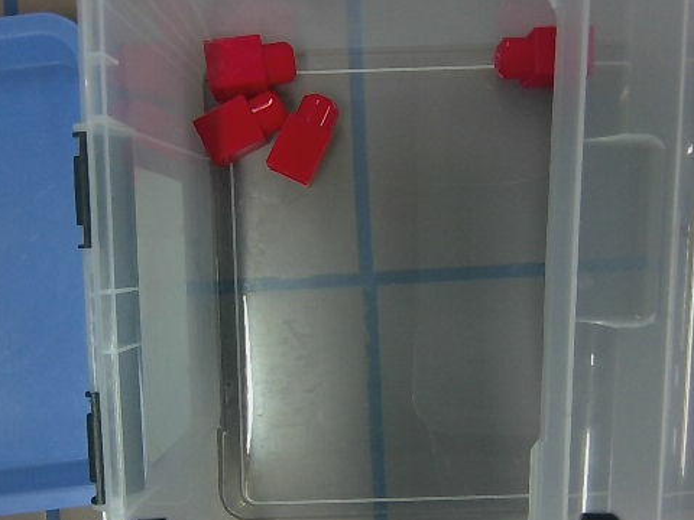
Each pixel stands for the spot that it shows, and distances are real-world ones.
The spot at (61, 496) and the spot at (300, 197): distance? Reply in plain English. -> Around 264 mm.
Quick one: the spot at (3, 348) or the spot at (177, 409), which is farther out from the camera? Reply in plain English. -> My answer is the spot at (3, 348).
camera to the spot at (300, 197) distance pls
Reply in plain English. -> Somewhere near 466 mm.
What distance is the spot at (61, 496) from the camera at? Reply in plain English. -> Depth: 447 mm.
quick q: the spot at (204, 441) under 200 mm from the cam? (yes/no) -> No
